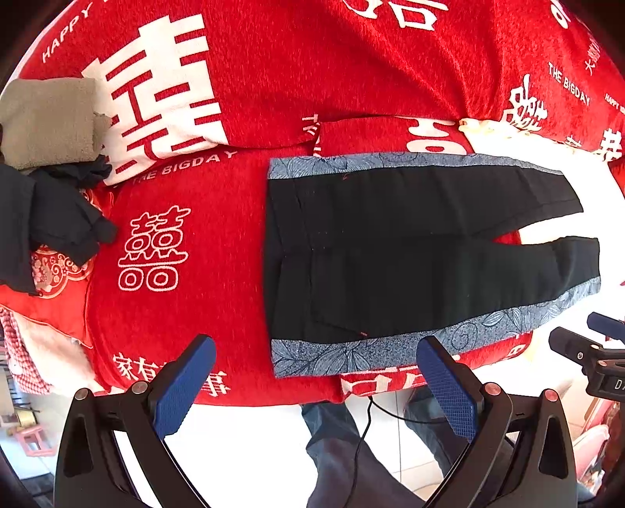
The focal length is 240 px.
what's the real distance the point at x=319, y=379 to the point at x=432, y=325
18.6 centimetres

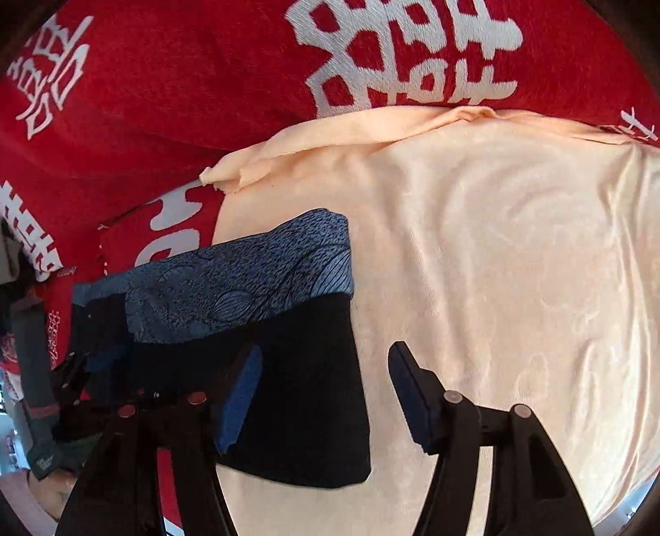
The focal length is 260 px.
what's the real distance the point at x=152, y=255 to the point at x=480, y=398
36.0 centimetres

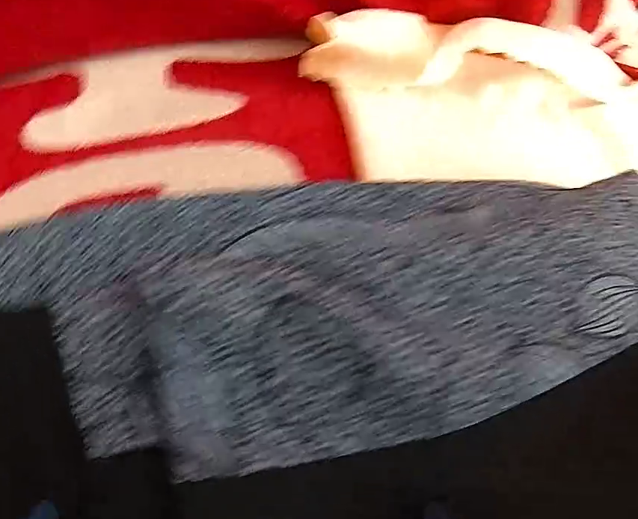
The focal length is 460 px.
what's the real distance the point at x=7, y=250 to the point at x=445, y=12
21.4 centimetres

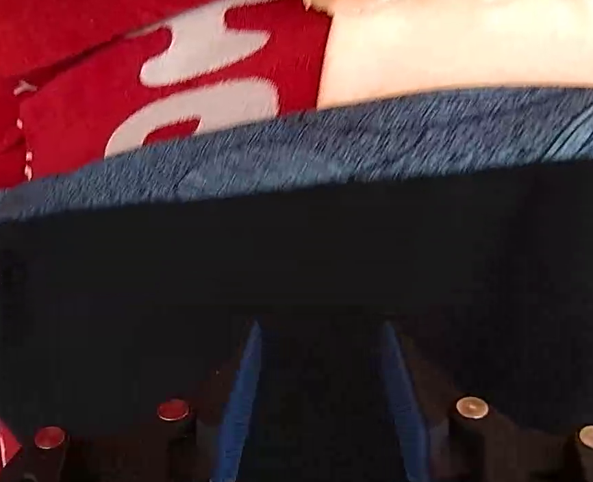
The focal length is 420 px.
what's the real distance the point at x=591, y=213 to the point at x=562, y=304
3.1 centimetres

